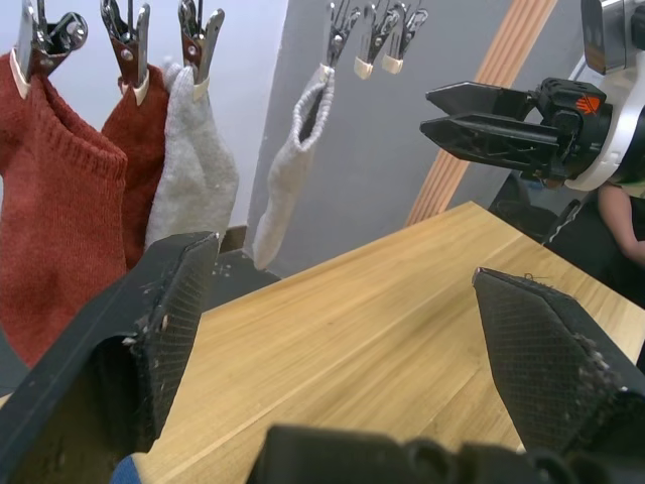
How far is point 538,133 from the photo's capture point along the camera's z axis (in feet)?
0.740

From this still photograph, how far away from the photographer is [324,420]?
28.6 cm

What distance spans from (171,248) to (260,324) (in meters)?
0.273

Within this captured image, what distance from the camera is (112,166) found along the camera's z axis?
19.6 cm

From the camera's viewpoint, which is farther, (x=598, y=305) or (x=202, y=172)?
(x=598, y=305)

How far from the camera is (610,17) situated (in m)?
0.200

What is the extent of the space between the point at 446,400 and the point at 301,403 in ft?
0.399

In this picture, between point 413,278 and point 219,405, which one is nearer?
point 219,405

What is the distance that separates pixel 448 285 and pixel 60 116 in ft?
1.266

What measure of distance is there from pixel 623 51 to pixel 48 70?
0.286m

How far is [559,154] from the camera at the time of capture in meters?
0.230

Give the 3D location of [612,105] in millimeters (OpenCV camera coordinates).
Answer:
(163, -78, 221)

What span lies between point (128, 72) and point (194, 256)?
0.176 meters

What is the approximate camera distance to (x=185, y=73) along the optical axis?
230mm

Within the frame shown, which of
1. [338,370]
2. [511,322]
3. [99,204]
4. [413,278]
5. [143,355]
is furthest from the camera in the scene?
[413,278]

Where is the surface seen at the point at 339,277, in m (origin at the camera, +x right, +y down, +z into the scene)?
(0.021, 0.033, 0.418)

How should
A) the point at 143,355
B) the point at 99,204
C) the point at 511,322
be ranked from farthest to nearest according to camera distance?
the point at 99,204, the point at 511,322, the point at 143,355

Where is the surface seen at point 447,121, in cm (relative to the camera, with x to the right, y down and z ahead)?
(7.6, -7.4, 23.7)

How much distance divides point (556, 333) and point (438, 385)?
0.286 m

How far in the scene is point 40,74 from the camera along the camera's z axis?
190mm

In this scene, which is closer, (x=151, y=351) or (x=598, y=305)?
(x=151, y=351)

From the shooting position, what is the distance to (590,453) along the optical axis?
2.59 inches

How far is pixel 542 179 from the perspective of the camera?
24.2cm
